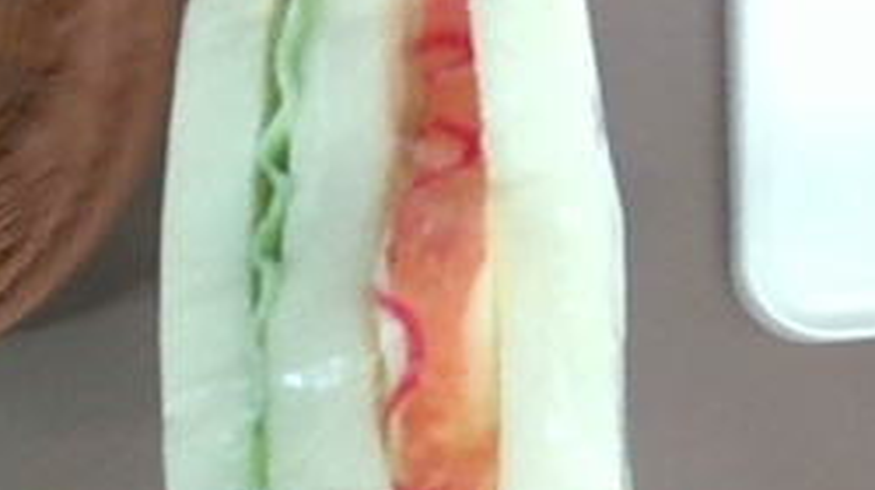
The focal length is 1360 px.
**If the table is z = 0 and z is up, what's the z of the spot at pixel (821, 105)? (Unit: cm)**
Measured up from the table, the spot at pixel (821, 105) is at 0.0 centimetres.

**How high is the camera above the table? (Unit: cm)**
The lens's height over the table is 44.3 centimetres.

